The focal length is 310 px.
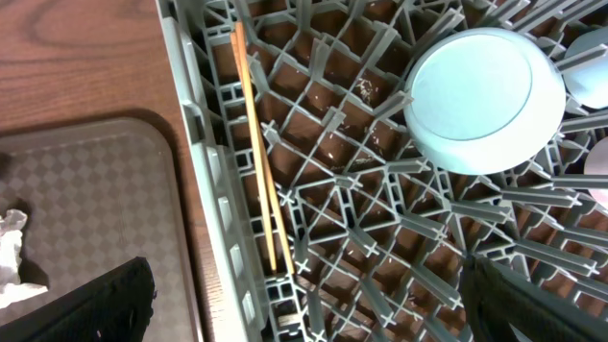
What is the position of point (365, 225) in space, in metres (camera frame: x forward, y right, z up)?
(0.313, 0.061, -0.054)

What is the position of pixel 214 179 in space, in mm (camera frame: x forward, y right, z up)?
(237, -68, -6)

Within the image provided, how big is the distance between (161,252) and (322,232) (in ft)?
0.542

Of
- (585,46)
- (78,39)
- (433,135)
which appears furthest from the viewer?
(78,39)

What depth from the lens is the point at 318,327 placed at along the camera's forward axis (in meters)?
0.243

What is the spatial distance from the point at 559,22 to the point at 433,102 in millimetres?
200

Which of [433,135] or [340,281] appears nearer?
[433,135]

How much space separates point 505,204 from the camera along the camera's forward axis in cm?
31.1

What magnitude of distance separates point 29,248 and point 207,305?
19.3cm

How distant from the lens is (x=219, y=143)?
0.297 m

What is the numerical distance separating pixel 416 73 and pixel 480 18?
0.413 feet

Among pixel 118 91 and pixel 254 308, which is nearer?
pixel 254 308

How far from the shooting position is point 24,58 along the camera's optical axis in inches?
12.54

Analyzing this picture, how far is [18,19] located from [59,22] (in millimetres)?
41

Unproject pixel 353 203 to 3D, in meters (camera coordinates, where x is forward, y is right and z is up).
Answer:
(0.312, 0.050, -0.032)

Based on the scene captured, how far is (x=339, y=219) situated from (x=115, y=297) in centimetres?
24.8

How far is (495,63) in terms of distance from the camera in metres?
0.223

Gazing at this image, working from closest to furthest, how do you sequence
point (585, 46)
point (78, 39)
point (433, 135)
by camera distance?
point (433, 135), point (585, 46), point (78, 39)

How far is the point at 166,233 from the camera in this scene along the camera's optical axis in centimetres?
31.7

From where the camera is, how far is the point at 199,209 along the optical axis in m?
0.319

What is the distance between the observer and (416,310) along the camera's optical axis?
320mm

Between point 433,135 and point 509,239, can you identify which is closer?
point 433,135

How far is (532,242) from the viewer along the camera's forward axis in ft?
0.981
